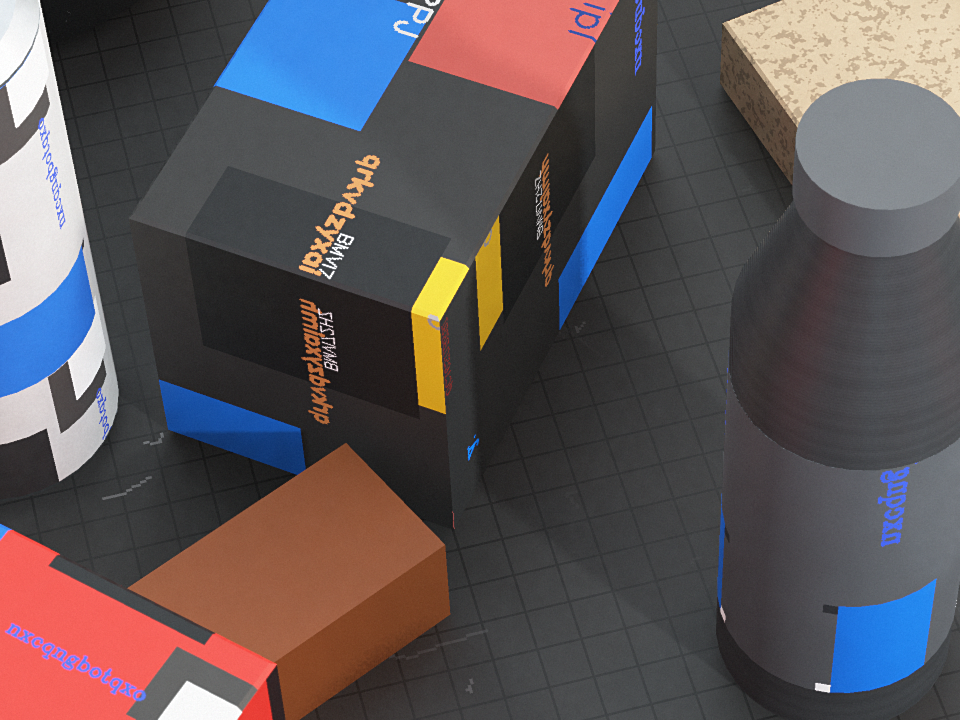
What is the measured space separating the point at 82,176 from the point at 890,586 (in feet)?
0.79

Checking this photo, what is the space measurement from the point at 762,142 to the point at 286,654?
19.0 centimetres

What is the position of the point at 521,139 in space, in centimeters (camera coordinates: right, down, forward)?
(0.9, -4.6, 67.7)

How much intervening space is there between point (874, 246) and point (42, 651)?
164 millimetres

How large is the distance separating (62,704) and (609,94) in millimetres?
267

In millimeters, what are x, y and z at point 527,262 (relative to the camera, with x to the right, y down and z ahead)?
(10, -21, 698)

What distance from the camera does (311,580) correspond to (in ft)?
2.20

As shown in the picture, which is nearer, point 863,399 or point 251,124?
point 863,399

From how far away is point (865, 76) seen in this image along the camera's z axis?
75.5cm

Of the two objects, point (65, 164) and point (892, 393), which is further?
point (65, 164)

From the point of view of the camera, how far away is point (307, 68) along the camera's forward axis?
2.266 ft

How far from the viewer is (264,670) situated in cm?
49.5

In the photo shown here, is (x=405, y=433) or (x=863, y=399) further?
(x=405, y=433)

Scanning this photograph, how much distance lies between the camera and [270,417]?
0.71 m

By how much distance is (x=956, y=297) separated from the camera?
0.58 m

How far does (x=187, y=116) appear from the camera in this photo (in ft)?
2.58

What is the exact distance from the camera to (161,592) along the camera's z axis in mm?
671
